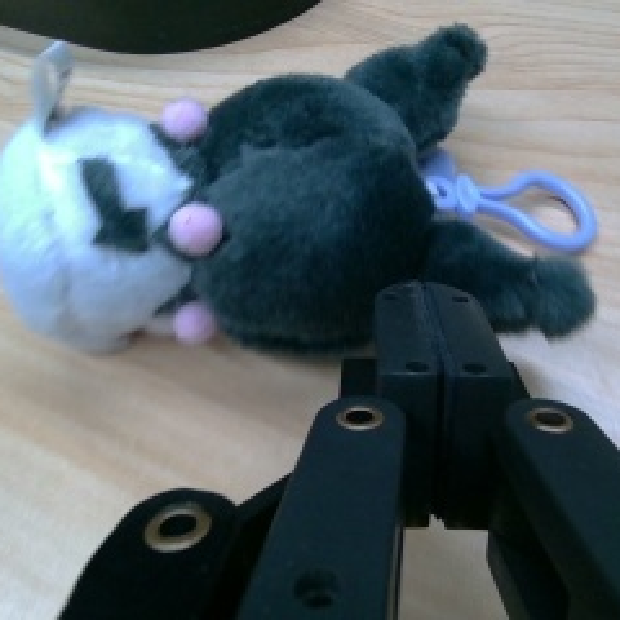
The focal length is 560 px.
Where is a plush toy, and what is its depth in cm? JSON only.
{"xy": [231, 220], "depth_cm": 11.6}
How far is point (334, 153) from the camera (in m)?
0.119
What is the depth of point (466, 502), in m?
0.081
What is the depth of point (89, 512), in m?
0.128
